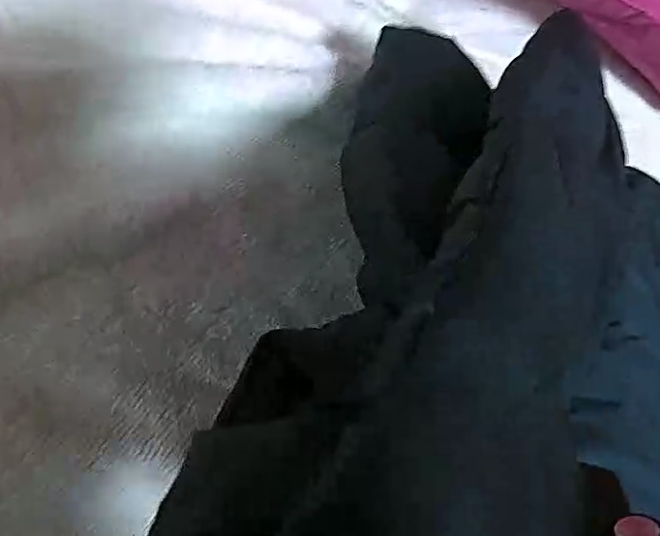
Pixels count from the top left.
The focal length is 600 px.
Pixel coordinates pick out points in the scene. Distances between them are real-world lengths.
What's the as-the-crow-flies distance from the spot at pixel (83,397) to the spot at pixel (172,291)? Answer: 1.6 inches.
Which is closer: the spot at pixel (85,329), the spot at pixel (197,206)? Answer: The spot at pixel (85,329).
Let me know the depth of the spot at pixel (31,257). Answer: 5.7 inches.
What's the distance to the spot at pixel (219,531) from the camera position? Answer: 3.4 inches.
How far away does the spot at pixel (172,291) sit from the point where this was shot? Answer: 6.5 inches.
